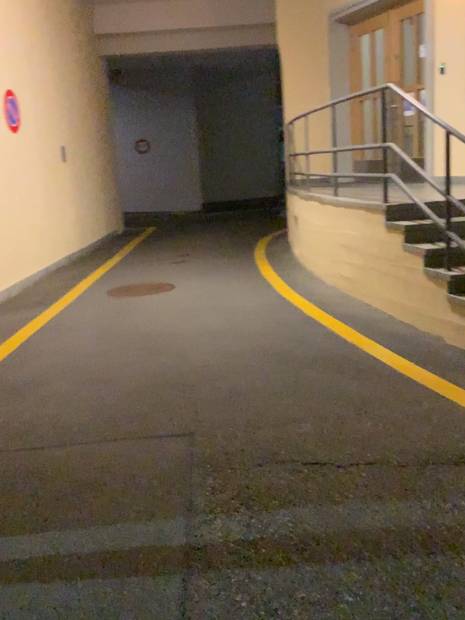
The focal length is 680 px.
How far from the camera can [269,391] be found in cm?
402

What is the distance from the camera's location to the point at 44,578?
96.8 inches

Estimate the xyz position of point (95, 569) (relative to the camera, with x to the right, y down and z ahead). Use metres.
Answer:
(-0.50, 0.94, 2.49)

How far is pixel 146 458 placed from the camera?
327 centimetres

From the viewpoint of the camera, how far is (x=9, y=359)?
490 cm

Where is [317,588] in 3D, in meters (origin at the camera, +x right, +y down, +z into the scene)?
(0.29, 0.94, 2.30)

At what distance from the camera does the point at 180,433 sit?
3.53m

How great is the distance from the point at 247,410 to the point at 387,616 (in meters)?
1.71

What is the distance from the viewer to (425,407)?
363 centimetres

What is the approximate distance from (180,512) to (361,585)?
0.83 m

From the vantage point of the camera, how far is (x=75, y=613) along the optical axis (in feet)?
7.47

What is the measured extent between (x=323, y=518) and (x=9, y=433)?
1829mm

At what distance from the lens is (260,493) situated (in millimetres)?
2906

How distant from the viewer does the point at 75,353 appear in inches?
196

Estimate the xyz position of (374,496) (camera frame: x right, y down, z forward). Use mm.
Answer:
(592, 777, 2825)
